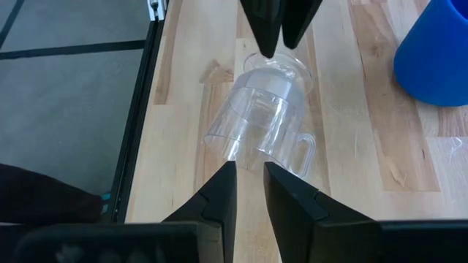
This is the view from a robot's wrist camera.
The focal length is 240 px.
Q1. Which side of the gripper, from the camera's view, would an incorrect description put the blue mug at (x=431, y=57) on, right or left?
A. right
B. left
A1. B

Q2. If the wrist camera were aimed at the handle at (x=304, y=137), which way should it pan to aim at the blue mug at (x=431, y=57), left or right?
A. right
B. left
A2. A

